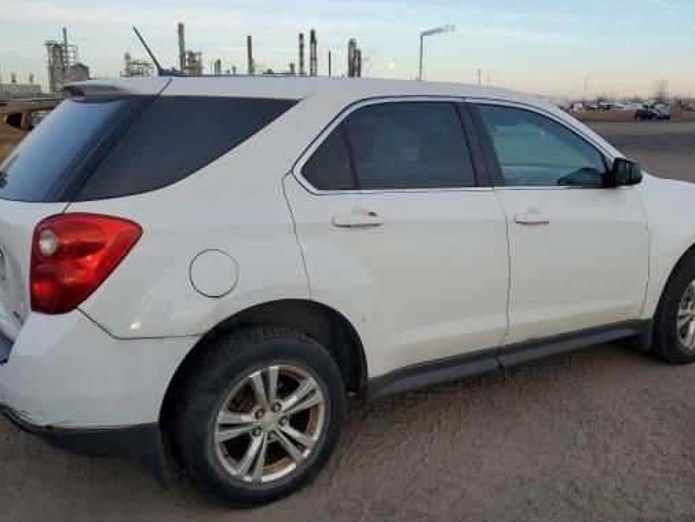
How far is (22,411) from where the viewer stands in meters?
2.59

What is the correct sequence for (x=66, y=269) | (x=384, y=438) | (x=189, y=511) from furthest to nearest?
1. (x=384, y=438)
2. (x=189, y=511)
3. (x=66, y=269)

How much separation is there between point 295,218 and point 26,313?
1076 mm

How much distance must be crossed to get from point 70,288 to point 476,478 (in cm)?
192

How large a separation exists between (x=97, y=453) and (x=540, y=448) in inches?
81.1

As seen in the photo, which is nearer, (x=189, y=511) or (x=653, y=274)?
(x=189, y=511)

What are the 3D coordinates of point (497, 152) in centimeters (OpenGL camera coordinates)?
(77, 56, -359)

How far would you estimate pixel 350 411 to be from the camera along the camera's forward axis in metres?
3.80

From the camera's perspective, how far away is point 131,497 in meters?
3.06

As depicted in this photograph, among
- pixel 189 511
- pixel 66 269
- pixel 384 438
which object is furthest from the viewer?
pixel 384 438

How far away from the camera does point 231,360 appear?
2.73 m

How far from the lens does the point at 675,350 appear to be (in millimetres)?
4388

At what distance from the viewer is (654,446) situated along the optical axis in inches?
135

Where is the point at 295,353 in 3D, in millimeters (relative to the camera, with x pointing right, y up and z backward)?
(-215, -378, -2877)

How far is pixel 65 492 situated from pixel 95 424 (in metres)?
0.75

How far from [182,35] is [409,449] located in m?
17.3

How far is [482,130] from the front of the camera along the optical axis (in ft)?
11.7

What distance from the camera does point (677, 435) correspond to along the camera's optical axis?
3.55 m

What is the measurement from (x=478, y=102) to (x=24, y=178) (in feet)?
7.17

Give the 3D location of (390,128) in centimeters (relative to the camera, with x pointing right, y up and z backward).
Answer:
(20, 62, -327)

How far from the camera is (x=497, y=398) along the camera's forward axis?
399 centimetres

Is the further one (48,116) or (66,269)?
(48,116)

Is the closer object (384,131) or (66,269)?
(66,269)
